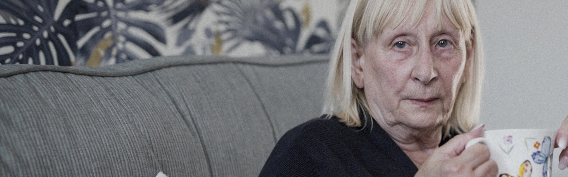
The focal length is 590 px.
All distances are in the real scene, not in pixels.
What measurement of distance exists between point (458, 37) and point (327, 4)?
1062 mm

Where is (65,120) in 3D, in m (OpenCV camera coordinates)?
(-0.35, 0.05, 0.96)

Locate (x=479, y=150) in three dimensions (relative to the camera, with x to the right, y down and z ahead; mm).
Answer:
(241, 76, 726)

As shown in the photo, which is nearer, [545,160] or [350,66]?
[545,160]

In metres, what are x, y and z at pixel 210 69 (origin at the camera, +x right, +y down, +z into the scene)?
(-0.17, -0.04, 1.34)

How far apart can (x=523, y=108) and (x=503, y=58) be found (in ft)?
0.67

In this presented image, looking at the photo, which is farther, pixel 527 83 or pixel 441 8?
pixel 527 83

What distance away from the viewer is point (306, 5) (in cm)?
202

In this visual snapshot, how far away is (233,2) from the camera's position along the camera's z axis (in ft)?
5.80

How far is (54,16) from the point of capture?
127cm

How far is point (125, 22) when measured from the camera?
4.76ft

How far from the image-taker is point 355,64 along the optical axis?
115cm

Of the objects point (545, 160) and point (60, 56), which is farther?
point (60, 56)

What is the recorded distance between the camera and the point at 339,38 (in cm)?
116

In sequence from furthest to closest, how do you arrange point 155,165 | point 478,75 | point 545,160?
1. point 478,75
2. point 155,165
3. point 545,160

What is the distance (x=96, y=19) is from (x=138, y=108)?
397mm

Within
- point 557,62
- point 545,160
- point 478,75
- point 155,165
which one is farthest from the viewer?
point 557,62

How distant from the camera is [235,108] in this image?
1.29 m

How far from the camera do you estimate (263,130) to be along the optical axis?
1.32 meters

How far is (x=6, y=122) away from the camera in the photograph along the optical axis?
890 mm

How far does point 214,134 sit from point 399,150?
37 centimetres

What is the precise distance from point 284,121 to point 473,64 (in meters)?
0.44

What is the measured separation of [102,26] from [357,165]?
73 cm
